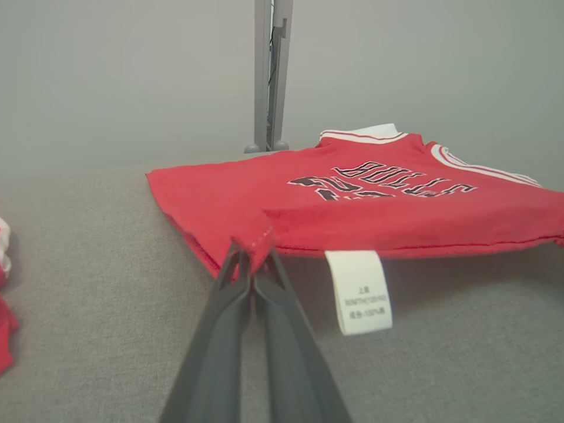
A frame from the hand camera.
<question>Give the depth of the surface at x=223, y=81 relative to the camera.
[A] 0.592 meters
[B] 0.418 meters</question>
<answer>[A] 0.592 meters</answer>
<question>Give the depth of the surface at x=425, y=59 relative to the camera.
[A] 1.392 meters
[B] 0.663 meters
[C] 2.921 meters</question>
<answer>[B] 0.663 meters</answer>
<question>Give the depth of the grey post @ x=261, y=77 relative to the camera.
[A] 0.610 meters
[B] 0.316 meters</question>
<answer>[A] 0.610 meters</answer>
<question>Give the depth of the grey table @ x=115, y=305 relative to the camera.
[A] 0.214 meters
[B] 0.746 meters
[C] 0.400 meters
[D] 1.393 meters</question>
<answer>[A] 0.214 meters</answer>
